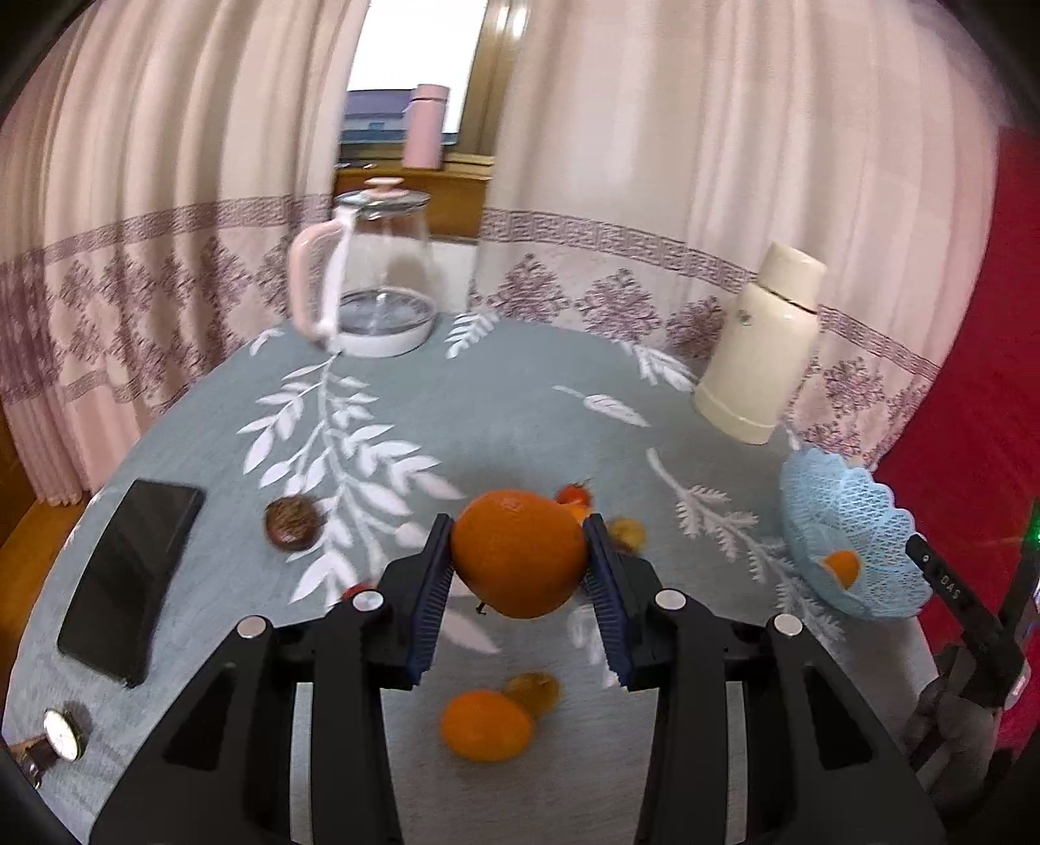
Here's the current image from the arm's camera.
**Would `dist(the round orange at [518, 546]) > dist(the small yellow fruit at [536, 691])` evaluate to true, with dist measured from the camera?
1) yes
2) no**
2

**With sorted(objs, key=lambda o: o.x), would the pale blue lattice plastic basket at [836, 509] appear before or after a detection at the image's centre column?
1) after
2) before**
1

